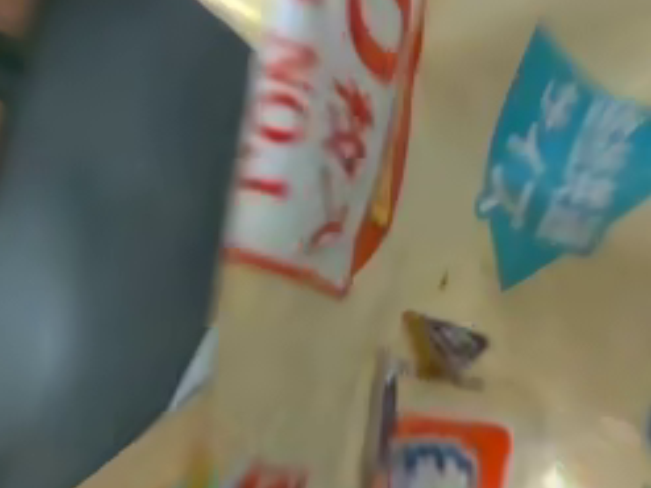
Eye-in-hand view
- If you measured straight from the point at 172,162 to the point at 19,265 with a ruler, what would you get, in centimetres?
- 3.8cm or so.
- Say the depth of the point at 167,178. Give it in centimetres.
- The depth is 16.1cm.
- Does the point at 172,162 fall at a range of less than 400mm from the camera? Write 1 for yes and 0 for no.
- 1
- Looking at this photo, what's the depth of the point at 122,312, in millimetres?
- Approximately 166mm.
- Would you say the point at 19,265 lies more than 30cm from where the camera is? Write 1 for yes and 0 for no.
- 0
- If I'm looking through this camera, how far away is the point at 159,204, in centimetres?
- Looks like 16.2cm.
